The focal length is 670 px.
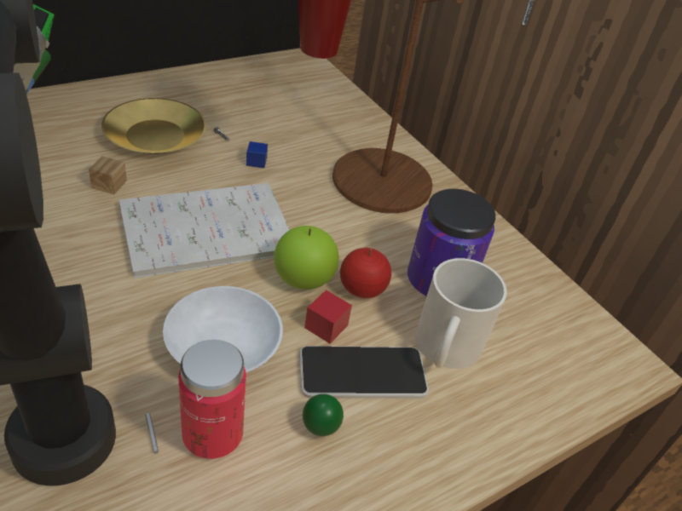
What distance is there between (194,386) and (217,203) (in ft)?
1.307

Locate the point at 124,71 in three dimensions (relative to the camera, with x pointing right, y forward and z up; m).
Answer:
(-0.381, 1.169, 0.323)

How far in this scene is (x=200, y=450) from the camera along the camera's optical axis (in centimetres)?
64.2

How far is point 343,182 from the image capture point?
99.6 centimetres

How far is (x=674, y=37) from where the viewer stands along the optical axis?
2.719 ft

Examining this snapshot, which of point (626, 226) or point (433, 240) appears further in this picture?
point (626, 226)

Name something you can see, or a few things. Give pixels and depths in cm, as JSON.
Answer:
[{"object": "ball", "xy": [322, 415], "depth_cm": 66.4}, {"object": "plate", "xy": [153, 125], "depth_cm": 106.0}, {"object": "book", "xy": [201, 228], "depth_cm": 88.4}]

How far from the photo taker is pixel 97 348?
736 mm

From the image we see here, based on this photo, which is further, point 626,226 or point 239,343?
point 626,226

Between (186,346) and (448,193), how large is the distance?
0.363 meters

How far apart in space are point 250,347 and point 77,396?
0.716ft

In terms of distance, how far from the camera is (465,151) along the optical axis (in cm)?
122.4

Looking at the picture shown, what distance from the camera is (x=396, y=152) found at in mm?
1074

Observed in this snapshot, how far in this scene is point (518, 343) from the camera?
0.822 meters

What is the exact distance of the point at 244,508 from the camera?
624 millimetres

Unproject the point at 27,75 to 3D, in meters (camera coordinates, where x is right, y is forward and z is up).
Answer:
(-0.324, 0.688, 0.186)

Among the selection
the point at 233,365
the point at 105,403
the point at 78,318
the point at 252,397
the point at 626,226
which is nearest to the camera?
the point at 78,318

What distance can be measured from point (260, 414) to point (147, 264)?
0.251m
